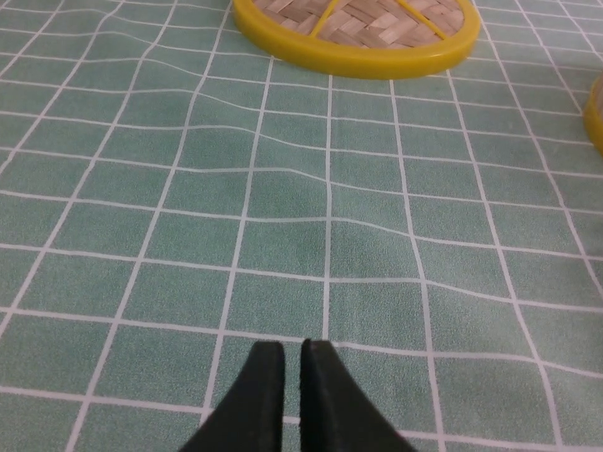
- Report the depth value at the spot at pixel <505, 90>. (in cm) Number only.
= 46.4
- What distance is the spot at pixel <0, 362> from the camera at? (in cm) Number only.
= 23.7
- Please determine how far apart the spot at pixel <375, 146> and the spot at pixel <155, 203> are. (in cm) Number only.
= 15.5
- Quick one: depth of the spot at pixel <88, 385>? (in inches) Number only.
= 9.2
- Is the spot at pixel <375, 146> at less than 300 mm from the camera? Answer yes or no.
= No.
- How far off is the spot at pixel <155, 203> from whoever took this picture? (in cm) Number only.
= 32.1
